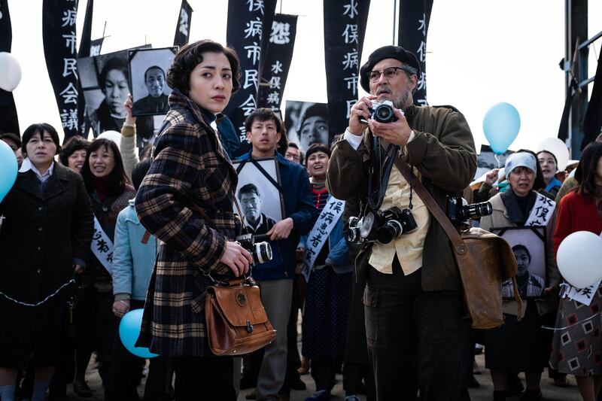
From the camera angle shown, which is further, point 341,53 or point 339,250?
point 341,53

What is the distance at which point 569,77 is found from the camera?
14836 millimetres

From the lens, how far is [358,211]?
12.4 feet

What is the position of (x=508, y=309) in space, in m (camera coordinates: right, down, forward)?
(1.64, 0.86, 5.22)

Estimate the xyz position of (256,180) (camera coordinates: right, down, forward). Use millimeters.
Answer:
(-353, -163, 5301)

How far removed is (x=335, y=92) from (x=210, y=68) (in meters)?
5.35

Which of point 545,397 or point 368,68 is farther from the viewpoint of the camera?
point 545,397

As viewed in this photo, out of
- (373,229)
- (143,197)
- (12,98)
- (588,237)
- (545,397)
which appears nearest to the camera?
(143,197)

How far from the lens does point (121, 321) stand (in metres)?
4.27

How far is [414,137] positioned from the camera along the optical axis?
2951mm

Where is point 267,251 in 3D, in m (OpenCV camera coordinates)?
(-0.13, 0.20, 2.64)

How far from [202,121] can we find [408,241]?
1.13 m

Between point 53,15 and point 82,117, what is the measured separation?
2.24m

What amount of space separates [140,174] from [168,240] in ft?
8.41

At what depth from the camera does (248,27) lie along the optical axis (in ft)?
24.9

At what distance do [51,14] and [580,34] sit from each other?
36.6 ft

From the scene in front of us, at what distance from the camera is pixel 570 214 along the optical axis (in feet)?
16.6

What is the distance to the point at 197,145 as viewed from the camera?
2.50 metres

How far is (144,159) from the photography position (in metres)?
5.13

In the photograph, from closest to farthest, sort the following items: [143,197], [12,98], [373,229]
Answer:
[143,197], [373,229], [12,98]

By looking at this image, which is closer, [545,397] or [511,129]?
[545,397]

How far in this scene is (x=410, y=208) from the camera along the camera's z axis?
120 inches

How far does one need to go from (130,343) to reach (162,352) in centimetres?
183
